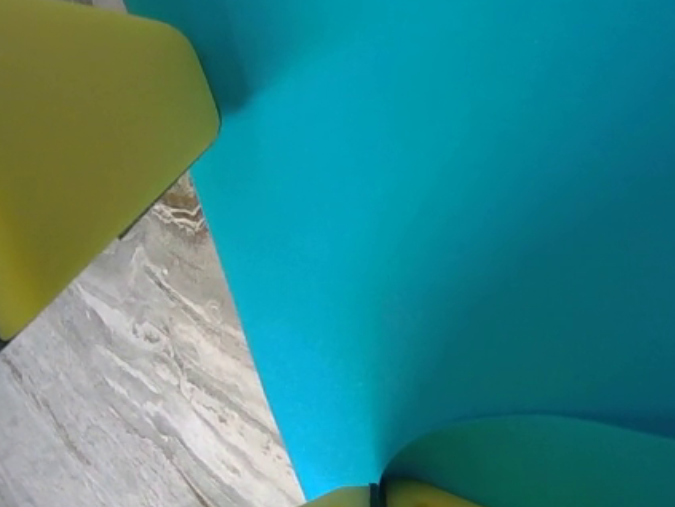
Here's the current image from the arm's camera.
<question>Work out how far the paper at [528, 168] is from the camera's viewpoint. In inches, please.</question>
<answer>2.4 inches</answer>
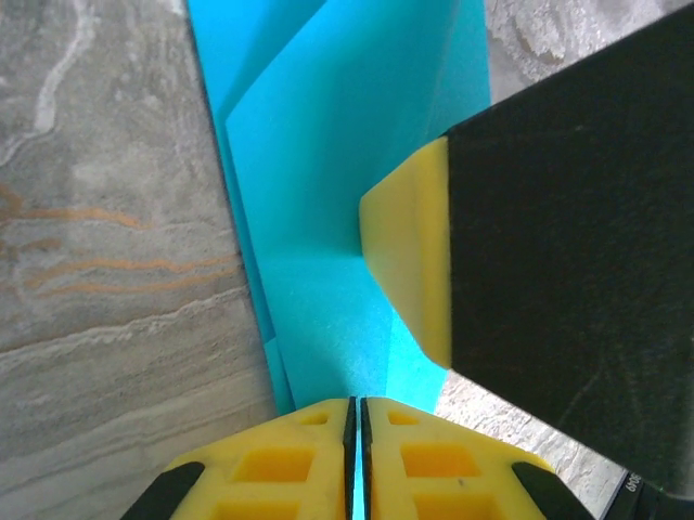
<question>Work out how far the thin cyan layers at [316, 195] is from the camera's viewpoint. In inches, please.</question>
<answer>3.6 inches</answer>
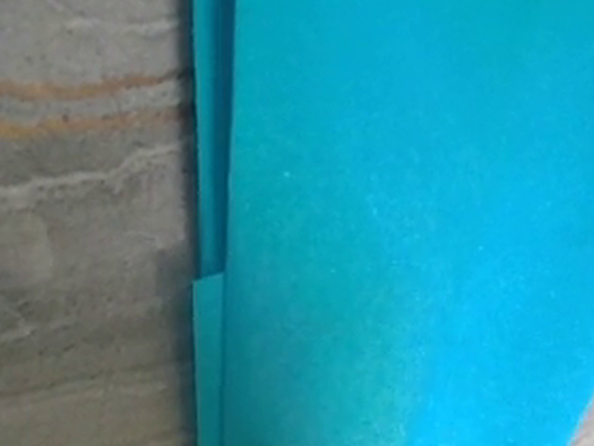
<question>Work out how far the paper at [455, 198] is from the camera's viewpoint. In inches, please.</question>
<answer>3.6 inches</answer>
